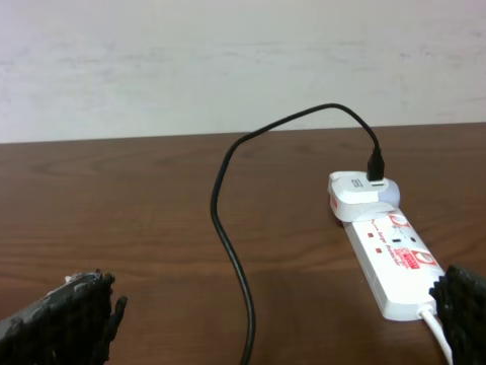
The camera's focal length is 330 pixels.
Query: Lateral offset, tool tip to the black plug located at (x=375, y=163)? No need to be exact. Spell it out.
Result: one hundred eleven millimetres right
Query: Tool tip moves 110 millimetres along its heading. Still short of the black plug located at (x=375, y=163) afterwards?
Result: yep
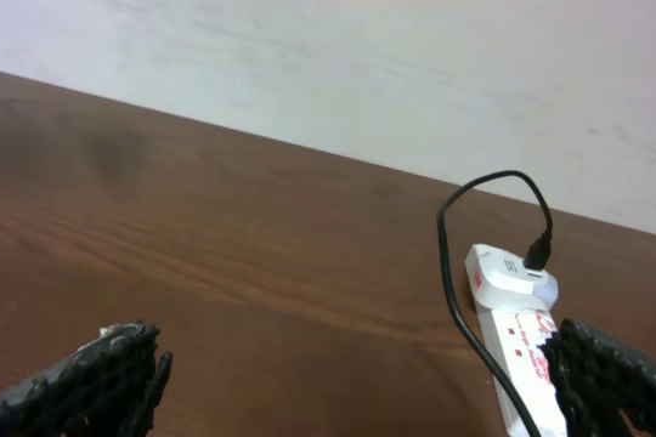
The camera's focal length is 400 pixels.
Query: Lateral offset, tool tip to the white adapter located at (x=513, y=290)? No need to be exact. Spell it out.
Result: one hundred thirty-seven millimetres right
Query: Tool tip moves 100 millimetres along its heading. Still short of the white adapter located at (x=513, y=290) afterwards?
Result: yep
